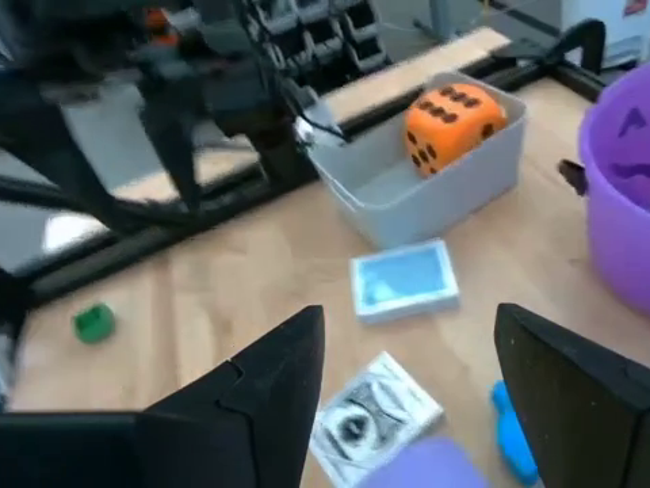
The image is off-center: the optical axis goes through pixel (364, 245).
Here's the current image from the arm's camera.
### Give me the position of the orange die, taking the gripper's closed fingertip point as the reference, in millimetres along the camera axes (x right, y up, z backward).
(77, 147, -319)

